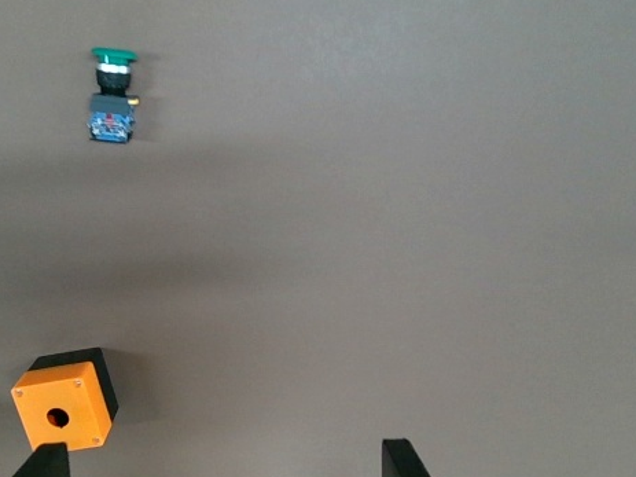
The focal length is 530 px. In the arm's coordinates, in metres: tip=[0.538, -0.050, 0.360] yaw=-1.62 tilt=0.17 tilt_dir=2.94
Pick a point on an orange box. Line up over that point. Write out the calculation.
Orange box: at (63, 397)
Where the gripper would land: (256, 211)
Gap right in the picture ~ -0.185 m
Gap up in the picture ~ -0.168 m
Picture right, in the arm's axes = (cos(yaw), sin(yaw)) = (cos(-1.62), sin(-1.62)) = (-0.049, -0.999)
Picture up, in the arm's axes = (-sin(yaw), cos(yaw)) = (0.999, -0.049)
Move = gap right * picture right + gap up * picture up = -0.185 * (-0.049, -0.999) + (-0.168) * (0.999, -0.049) = (-0.159, 0.193) m
Goal = tip + move = (0.538, -0.050) + (-0.159, 0.193) = (0.379, 0.143) m
Length of the move = sqrt((-0.159)**2 + 0.193**2) = 0.250 m
Lined up before the move (within 0.02 m)? 0.250 >= 0.02, so no
